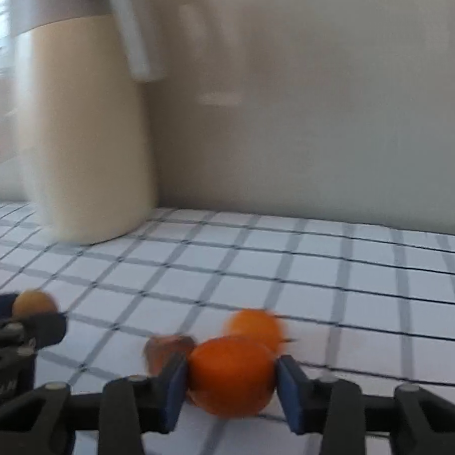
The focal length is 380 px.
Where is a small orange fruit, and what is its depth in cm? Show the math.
Pixel: (232, 371)
Endpoints: (232, 336), (232, 417)
Size in pixels = 417 - 336 = 81 px
True size ~ 3.0 cm
Depth = focal length * true size / size in pixels = 380 * 3.0 / 81 = 14.1 cm
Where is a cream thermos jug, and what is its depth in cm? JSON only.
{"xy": [87, 47], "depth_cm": 25.9}
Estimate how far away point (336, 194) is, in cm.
36.1
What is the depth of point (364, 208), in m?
0.360
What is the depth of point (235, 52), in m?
0.313
